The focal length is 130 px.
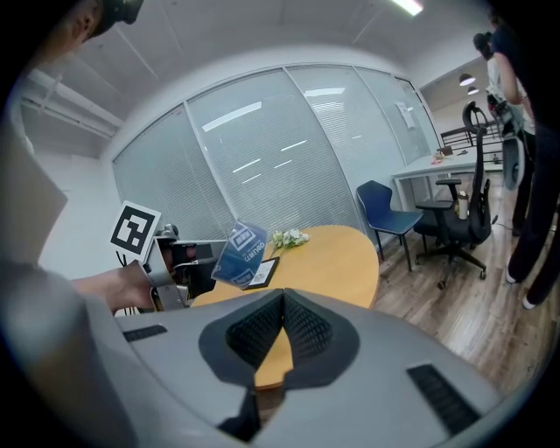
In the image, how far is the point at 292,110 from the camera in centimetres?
104.6

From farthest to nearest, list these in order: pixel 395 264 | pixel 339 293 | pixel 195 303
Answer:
pixel 395 264 > pixel 195 303 > pixel 339 293

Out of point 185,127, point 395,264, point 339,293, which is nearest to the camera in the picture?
point 339,293

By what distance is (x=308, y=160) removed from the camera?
44.74 inches

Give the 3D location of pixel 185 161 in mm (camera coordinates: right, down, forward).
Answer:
(-873, -573, 969)

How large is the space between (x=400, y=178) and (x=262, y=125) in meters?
1.609

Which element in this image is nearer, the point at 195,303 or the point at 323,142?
the point at 195,303

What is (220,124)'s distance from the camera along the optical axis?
971mm

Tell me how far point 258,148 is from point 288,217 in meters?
0.674

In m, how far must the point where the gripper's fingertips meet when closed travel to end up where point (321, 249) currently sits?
0.541

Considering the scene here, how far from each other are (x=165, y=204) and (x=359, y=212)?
1.919 metres

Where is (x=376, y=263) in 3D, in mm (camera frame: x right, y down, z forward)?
(290, 121, 349)

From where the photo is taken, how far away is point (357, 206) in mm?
1265

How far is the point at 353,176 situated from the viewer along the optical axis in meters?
1.215

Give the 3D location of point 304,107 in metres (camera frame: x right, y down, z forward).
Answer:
(0.215, -1.178, 1.054)

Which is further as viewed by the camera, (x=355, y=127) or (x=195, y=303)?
(x=355, y=127)

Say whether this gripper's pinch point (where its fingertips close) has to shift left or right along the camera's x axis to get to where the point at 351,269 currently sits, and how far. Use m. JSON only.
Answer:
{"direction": "right", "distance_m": 0.233}

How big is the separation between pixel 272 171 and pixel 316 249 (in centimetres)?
79.8

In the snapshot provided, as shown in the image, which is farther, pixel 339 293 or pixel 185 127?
pixel 185 127

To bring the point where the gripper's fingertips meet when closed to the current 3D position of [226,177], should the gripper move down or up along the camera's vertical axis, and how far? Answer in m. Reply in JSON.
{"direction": "up", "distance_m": 0.464}

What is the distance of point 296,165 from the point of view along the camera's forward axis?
1.127m

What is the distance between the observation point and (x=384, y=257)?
125.3 centimetres

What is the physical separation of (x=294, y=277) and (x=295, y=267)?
0.074 meters

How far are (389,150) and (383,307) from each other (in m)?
1.743

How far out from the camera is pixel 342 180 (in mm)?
1211

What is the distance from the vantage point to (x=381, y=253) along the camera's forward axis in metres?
1.234

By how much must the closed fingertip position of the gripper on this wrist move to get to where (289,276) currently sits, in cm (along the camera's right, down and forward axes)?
(3.4, 16.3, 41.8)
